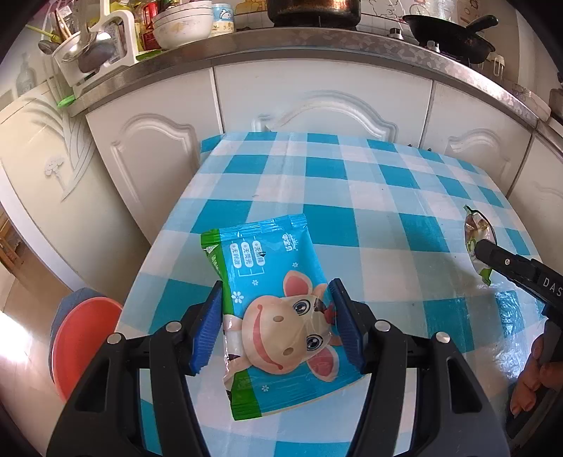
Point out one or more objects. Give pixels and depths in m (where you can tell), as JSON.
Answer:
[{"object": "round red-topped container", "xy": [84, 344]}, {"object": "blue-and-white checked table", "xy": [351, 197], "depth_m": 0.244}, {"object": "blue snack wrapper", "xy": [278, 281], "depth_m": 0.119}, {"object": "black pan", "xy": [450, 32]}]

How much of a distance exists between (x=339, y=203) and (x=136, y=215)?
2.156ft

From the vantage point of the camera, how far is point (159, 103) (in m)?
0.342

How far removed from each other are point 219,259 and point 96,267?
2.314 ft

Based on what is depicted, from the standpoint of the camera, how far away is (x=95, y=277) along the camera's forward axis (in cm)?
51.5

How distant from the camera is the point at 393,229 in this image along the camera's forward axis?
0.207 meters

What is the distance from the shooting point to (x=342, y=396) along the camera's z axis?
0.352 ft

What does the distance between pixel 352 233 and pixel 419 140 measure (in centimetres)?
32.5

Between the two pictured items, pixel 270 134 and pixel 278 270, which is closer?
pixel 278 270

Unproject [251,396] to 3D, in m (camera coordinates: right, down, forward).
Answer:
(-0.013, 0.078, 0.078)

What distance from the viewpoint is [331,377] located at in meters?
0.082

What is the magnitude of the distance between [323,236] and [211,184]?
0.532 ft

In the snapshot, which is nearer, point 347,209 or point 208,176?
point 347,209

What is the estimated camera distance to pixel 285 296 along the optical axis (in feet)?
0.366

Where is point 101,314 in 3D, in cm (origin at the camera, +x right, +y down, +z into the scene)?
(-29.3, 14.1, 24.6)

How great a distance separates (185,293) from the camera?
16.5cm

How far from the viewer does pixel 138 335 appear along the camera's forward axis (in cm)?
13.5

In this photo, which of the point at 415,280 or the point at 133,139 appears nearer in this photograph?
the point at 415,280
